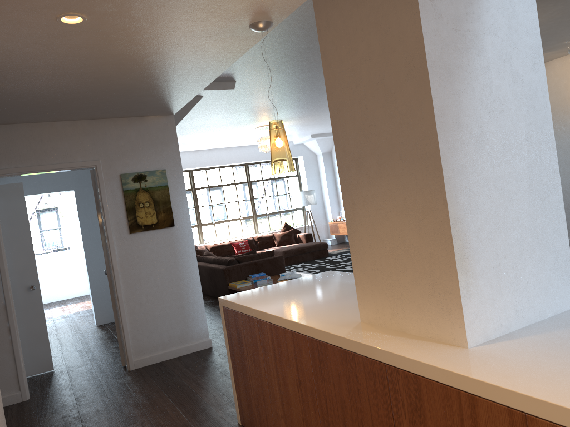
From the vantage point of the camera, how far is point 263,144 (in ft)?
33.3

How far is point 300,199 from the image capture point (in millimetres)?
13050

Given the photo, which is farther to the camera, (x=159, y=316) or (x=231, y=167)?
(x=231, y=167)

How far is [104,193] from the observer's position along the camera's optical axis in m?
4.84

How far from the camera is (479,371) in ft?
4.70

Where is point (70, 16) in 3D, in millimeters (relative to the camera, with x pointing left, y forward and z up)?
(1067, 2460, 981)

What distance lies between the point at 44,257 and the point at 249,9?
9633 mm

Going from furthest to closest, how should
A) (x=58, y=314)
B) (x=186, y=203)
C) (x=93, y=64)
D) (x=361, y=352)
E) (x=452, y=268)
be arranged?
(x=58, y=314) > (x=186, y=203) > (x=93, y=64) > (x=361, y=352) > (x=452, y=268)

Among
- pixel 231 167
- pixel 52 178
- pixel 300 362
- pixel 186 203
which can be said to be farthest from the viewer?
pixel 231 167

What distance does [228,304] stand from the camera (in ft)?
10.3

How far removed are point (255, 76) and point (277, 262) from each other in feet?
10.1

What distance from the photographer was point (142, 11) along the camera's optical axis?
252 cm

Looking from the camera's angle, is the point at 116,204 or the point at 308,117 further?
the point at 308,117

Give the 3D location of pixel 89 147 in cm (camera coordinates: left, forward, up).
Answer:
(190, 481, 64)

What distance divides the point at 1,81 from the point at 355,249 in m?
2.68

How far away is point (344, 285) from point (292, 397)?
0.80 meters

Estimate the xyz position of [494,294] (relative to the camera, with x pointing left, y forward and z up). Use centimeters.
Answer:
(-72, 170, -28)

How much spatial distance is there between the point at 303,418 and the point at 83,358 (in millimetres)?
4032

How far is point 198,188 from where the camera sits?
1266 centimetres

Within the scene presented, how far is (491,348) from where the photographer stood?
1.61 metres

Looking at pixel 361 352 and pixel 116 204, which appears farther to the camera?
pixel 116 204

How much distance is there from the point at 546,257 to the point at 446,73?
2.60ft

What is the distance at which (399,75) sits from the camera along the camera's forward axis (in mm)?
1728
